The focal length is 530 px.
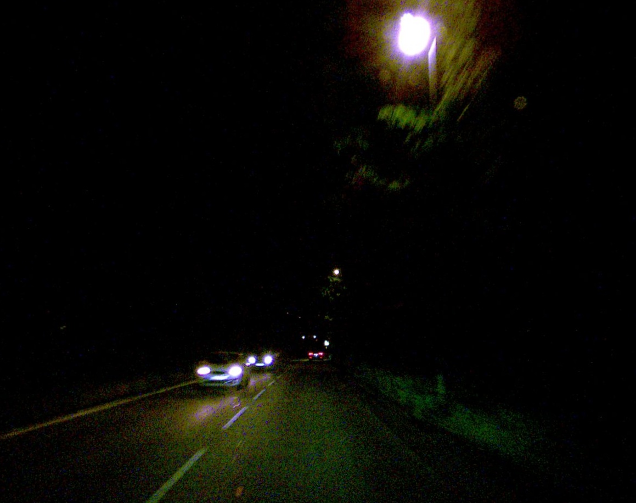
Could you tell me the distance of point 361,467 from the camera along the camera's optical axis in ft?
21.3

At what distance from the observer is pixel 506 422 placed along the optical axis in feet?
22.2

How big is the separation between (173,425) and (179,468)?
4.05m

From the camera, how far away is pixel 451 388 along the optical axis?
41.3 feet

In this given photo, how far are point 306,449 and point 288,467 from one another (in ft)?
3.78

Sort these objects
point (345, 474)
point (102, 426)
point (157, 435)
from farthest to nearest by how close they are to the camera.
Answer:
point (102, 426), point (157, 435), point (345, 474)

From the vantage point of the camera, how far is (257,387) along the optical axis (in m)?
20.9

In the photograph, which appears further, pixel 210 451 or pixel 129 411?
pixel 129 411

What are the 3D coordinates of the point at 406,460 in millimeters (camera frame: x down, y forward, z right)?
(2750, 6886, 1201)

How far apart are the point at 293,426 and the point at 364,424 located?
143 cm

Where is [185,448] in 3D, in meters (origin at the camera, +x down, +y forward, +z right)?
(2.96, 7.76, -2.04)

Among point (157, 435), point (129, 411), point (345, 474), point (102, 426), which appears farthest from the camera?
point (129, 411)

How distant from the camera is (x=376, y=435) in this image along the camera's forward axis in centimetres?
891

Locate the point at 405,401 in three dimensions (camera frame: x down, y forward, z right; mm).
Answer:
(3415, 12118, 2059)

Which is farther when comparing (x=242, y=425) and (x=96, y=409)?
(x=96, y=409)

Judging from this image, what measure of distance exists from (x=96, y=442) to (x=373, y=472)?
16.3ft

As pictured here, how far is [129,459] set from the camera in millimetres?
7056

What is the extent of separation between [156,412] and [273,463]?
6.79 m

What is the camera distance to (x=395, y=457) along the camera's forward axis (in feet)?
23.5

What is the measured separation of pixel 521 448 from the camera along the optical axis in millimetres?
5771

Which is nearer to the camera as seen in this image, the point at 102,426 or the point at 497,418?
the point at 497,418

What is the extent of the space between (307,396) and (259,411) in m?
4.37

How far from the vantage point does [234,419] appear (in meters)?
11.1
